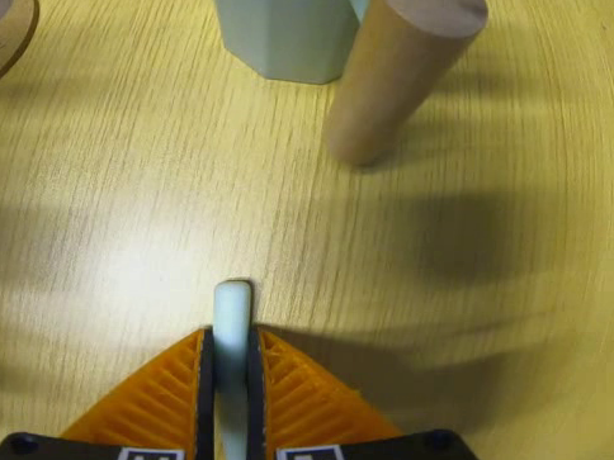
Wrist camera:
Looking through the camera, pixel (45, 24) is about 13.9 centimetres away.
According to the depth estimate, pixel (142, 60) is 14.4 centimetres from the camera.
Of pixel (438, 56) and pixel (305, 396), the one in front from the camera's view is pixel (438, 56).
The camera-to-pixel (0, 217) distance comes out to 13.2 centimetres.
